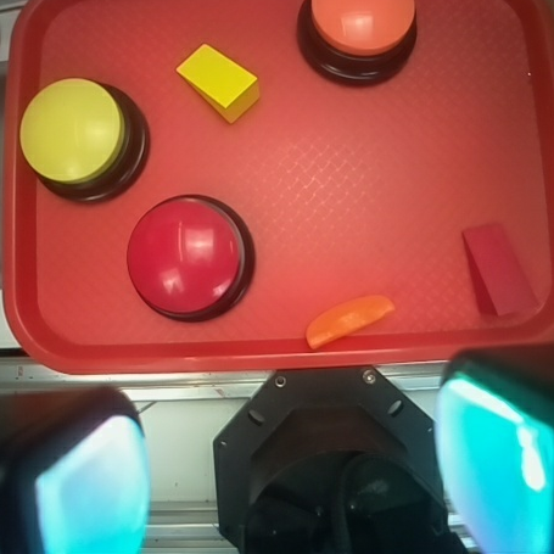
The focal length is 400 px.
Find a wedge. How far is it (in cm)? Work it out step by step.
Pixel: (220, 82)
Edges: (194, 52), (250, 108)
Apparent size = √((250 - 194)² + (108 - 52)²) = 79 px
Real size ≈ 5.9 cm
Distance = focal length · real size / apparent size = 400 · 5.9 / 79 = 29.9 cm
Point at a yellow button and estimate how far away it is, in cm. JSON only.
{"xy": [74, 132], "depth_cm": 26.5}
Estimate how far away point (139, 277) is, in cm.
25.8
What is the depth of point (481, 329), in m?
0.29
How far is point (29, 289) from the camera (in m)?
0.29
